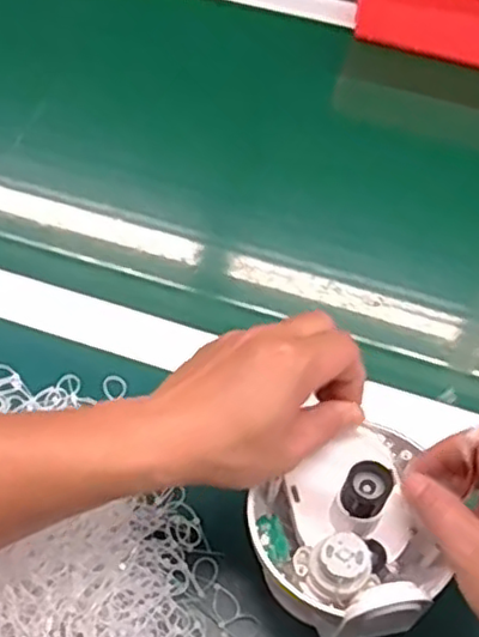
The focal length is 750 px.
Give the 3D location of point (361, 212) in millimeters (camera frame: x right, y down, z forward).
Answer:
(156, -132, 1019)

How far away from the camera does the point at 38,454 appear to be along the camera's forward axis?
34.6cm

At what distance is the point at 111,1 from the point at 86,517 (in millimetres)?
658

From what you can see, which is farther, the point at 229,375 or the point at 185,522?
the point at 185,522

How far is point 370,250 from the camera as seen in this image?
3.428 ft

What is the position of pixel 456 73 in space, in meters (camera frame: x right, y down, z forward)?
(0.215, -0.238, 0.810)

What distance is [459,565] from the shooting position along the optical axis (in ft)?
1.147

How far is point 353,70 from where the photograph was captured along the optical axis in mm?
832

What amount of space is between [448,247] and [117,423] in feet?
2.414

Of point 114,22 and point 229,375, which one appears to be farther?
point 114,22

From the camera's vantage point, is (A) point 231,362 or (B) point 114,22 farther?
(B) point 114,22

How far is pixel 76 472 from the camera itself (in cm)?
34.9

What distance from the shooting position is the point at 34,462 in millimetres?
344

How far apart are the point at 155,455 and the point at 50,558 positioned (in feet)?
0.380

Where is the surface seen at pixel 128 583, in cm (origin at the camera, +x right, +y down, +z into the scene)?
(-6.6, 15.8, 42.8)

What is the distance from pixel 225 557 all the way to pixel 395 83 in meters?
0.566

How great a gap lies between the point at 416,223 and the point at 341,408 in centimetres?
63.1

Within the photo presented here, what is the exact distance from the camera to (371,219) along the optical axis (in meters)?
1.022

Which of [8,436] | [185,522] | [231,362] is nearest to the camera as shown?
[8,436]

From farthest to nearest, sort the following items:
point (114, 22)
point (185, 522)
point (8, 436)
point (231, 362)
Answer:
1. point (114, 22)
2. point (185, 522)
3. point (231, 362)
4. point (8, 436)

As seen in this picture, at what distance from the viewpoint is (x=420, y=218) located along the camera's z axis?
1.005 meters

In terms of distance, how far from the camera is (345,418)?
1.395 ft

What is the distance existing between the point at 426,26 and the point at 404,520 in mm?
522
